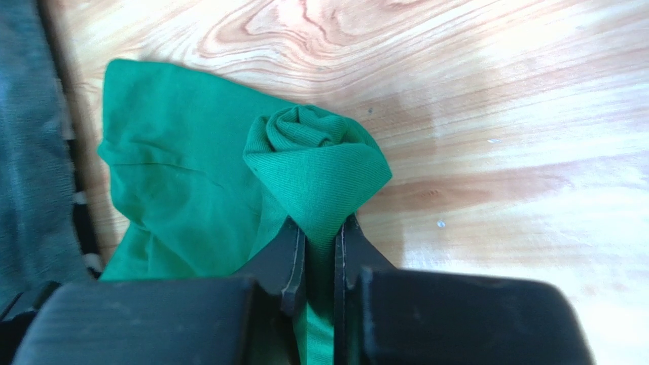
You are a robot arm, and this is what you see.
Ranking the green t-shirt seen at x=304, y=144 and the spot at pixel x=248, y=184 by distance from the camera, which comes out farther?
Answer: spot at pixel x=248, y=184
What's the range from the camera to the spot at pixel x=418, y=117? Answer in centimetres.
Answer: 15.2
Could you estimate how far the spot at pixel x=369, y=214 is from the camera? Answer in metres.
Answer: 0.173
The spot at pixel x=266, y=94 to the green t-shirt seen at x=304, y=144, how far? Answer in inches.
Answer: 2.6
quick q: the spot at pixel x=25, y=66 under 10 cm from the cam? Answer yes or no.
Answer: No
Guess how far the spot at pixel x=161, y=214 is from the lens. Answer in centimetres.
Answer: 23.7
